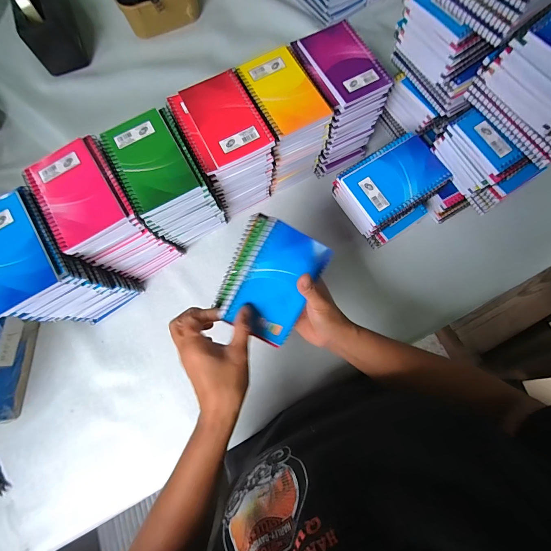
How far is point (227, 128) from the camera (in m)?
0.40
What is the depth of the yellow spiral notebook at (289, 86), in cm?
42.0
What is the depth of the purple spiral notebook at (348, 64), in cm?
43.9
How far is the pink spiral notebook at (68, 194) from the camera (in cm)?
37.5
